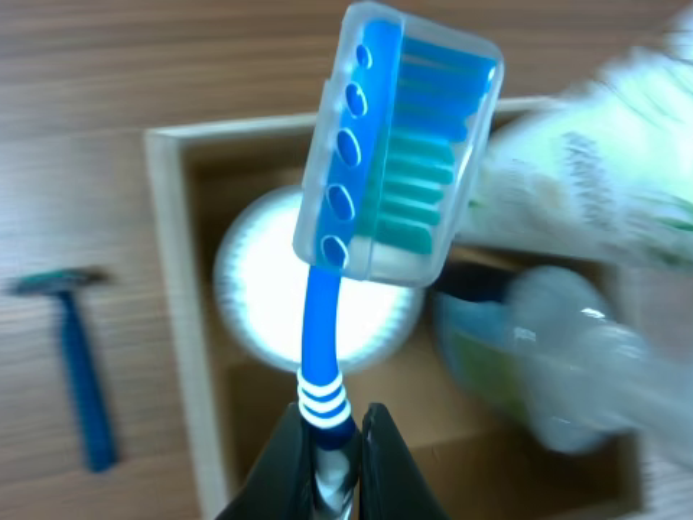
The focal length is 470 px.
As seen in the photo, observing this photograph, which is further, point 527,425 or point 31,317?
point 31,317

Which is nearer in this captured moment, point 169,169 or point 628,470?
point 169,169

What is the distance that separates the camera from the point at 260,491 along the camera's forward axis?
0.06 metres

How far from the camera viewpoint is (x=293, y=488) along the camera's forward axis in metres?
0.07

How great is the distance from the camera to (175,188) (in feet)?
0.56

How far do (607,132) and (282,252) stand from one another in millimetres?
123

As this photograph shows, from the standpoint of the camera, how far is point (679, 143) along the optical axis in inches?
4.97

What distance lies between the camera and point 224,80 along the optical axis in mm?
268

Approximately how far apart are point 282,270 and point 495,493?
0.533 feet

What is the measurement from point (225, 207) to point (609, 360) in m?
0.20

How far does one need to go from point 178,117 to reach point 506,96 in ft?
0.67

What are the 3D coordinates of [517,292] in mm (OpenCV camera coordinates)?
(73, 14, 200)

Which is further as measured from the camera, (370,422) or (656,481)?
(656,481)

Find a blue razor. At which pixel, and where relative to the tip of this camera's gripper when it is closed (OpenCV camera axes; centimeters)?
(80, 360), offset (-14.5, 2.1, 15.9)

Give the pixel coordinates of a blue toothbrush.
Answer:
(381, 159)

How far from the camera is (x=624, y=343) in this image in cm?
17.1

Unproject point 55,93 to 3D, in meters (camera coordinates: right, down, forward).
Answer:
(-0.159, -0.091, 0.252)

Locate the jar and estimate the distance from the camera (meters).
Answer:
(262, 289), 0.191 meters

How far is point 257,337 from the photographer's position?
19.0cm

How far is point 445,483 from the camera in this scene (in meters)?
0.27
